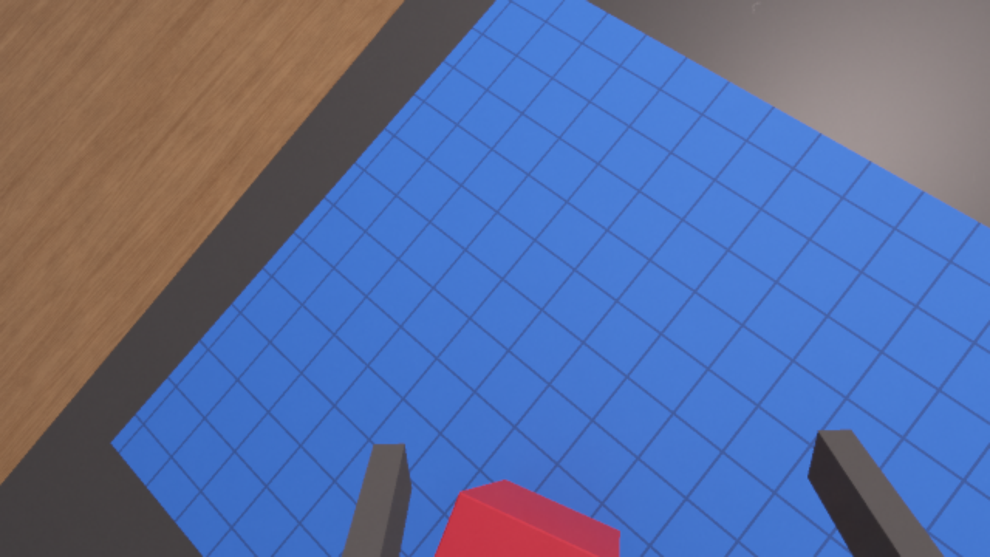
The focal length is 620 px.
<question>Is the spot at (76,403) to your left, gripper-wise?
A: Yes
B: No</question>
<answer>A</answer>
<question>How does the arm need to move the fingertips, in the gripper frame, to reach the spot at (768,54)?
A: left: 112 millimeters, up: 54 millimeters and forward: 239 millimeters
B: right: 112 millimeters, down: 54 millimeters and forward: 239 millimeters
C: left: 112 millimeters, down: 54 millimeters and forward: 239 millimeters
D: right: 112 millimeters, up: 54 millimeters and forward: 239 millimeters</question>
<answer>D</answer>
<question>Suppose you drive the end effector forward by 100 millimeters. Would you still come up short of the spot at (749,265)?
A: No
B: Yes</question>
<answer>B</answer>
